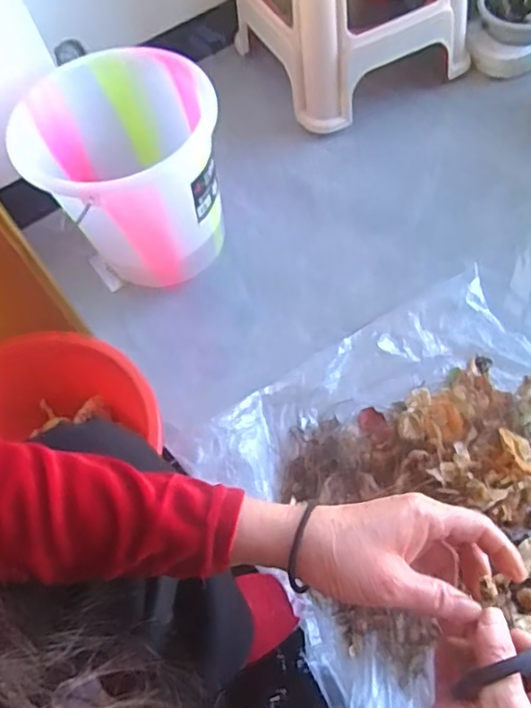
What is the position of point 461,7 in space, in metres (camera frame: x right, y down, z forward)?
(0.387, -0.668, 1.210)

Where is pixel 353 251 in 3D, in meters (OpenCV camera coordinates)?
(0.165, -0.183, 1.123)

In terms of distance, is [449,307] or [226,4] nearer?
[449,307]

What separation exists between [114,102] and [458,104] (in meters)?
0.709

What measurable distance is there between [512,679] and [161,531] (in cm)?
19.9

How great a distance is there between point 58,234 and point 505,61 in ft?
3.161

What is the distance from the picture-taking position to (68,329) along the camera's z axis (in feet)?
3.028

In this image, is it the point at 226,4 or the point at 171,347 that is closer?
the point at 171,347

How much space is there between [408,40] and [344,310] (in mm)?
540

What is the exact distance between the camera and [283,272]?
1114mm

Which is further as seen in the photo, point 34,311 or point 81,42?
point 81,42

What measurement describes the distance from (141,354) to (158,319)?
0.071 m

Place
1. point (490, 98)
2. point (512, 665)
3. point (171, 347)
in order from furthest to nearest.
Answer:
point (490, 98), point (171, 347), point (512, 665)

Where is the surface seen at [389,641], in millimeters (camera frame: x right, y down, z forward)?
(155, 362, 720)

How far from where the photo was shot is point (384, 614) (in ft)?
2.420

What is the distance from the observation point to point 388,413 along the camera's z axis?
2.963ft

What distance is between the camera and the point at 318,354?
3.157 ft

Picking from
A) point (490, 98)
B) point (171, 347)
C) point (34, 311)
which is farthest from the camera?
point (490, 98)

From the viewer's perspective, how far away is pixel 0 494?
33.5 cm

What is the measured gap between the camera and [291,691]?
73.9 centimetres

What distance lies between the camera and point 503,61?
49.70 inches

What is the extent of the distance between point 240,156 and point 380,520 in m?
1.081

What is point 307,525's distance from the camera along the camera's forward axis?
331 millimetres
